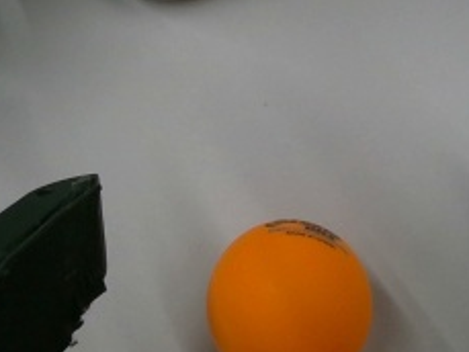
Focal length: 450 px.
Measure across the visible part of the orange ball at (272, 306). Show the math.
True size ≈ 3.8 cm
Edge pixels: (207, 306), (371, 306)
Size in the image = 371 − 207 = 164 px
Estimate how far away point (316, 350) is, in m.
0.094
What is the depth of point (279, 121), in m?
0.169
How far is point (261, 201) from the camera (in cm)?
14.9
